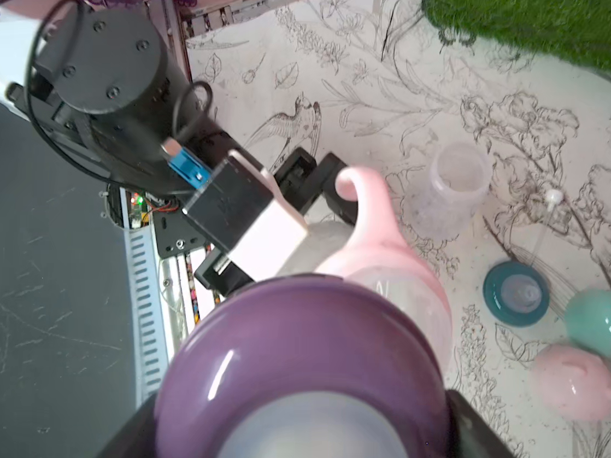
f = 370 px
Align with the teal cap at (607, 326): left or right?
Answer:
right
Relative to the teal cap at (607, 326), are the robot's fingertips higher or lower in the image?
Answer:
lower
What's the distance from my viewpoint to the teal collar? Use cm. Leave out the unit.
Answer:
40.4
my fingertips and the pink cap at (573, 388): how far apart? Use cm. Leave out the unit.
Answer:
39.1
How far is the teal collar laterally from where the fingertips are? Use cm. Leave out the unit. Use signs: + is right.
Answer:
23.3
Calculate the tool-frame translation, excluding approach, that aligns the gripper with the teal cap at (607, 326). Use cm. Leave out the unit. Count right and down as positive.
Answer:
(30.6, 18.1)
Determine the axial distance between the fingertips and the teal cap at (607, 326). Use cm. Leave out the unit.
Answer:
22.2
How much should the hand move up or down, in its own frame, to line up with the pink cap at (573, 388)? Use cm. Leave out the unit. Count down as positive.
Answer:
22.2
